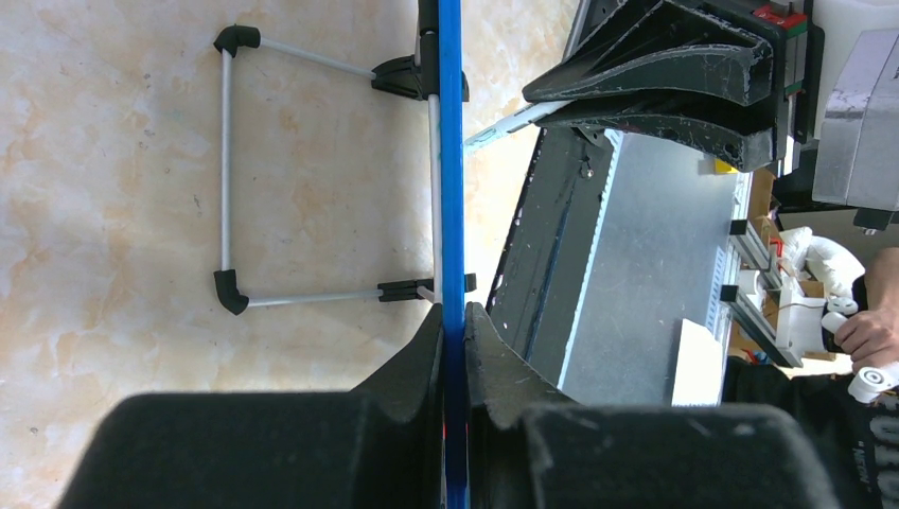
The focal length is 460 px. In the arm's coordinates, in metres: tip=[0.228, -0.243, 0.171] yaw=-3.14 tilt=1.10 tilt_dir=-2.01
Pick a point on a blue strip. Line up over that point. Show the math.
Blue strip: at (454, 318)
Going straight down, the gripper lands at: (281, 300)
Offset right in the picture ~ -0.020 m, after correcting for the viewing angle (in raw pixels, the point is right of the landing spot)
Offset up in the picture ~ 0.001 m
Picture right, in the arm's axes = (cos(yaw), sin(yaw)) = (cos(-3.14), sin(-3.14)) = (-1.000, -0.002)
Picture up, in the arm's axes = (-sin(yaw), cos(yaw)) = (0.002, -1.000)
Move = offset right * picture right + offset up * picture up = -0.020 * (-1.000, -0.002) + 0.001 * (0.002, -1.000) = (0.020, -0.001) m
Goal = tip + move = (0.228, -0.243) + (0.020, -0.001) = (0.248, -0.244) m
Distance to move = sqrt(0.020**2 + (-0.001)**2) = 0.02002 m
Lined up to begin with (within 0.02 m)? 0.02002 >= 0.02, so no
